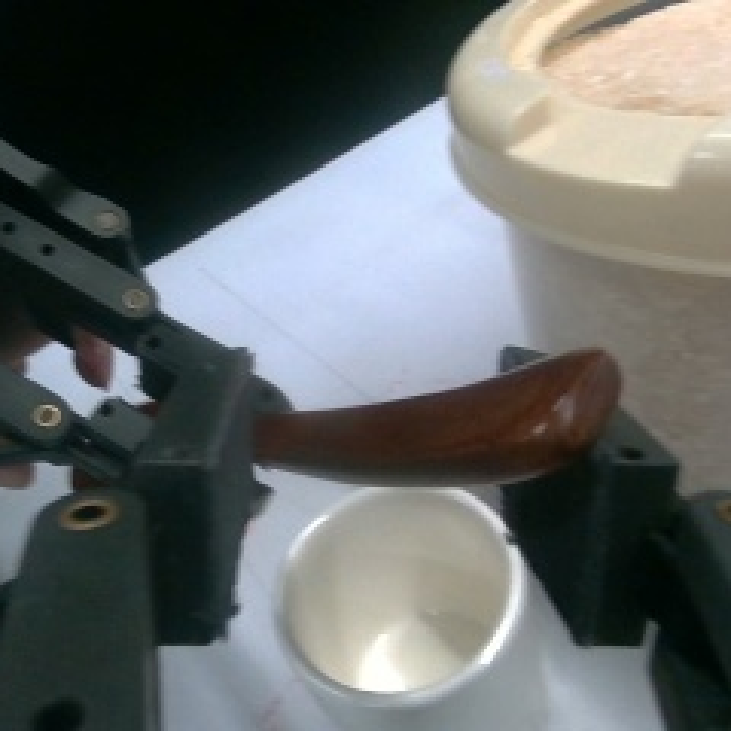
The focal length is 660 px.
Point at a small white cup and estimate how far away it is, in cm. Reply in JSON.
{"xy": [409, 622], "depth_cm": 21.7}
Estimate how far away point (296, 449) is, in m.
0.11
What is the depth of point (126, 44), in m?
0.98
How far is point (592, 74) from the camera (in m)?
0.17
